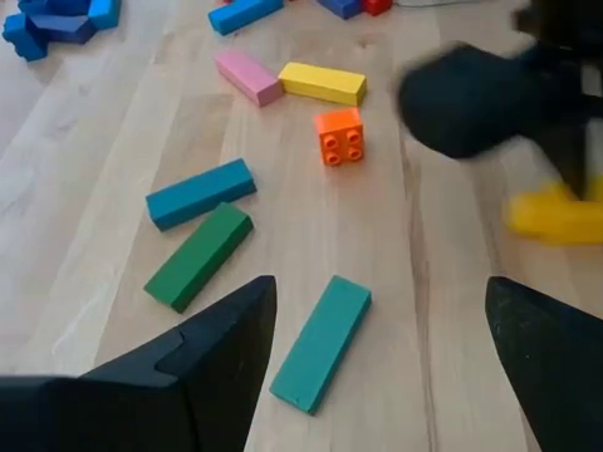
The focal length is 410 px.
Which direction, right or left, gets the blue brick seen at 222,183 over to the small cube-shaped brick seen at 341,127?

right

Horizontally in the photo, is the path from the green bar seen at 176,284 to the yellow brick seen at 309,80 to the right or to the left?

right

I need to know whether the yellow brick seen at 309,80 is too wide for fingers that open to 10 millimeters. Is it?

yes

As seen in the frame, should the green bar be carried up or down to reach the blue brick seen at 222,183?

up

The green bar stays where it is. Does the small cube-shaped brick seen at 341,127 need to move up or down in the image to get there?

down

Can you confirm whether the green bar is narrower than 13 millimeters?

no

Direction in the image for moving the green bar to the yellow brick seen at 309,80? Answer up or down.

up

